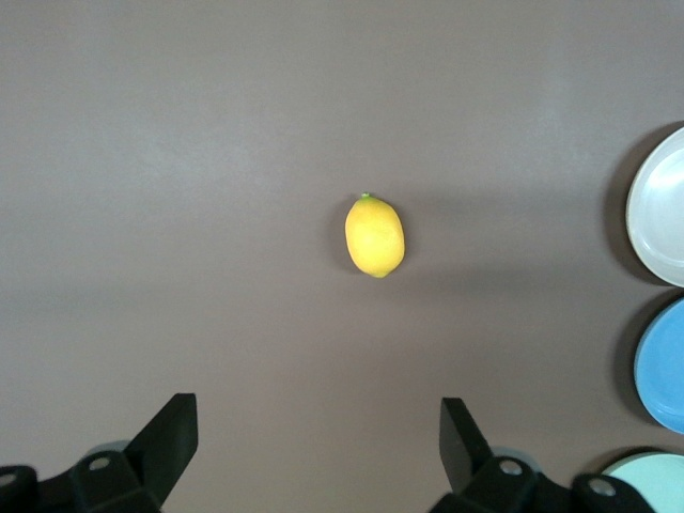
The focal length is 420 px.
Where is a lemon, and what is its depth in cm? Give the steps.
Pixel: (374, 230)
Edge pixels: (369, 194), (379, 277)
Span in the image = sqrt((379 - 369)^2 + (277 - 194)^2) = 84 px
Physical span ≈ 9.2 cm
Depth = focal length * physical span / span in the image = 420 * 9.2 / 84 = 46.0 cm
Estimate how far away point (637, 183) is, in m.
0.467
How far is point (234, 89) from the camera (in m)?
0.457
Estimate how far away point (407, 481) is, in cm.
55.3
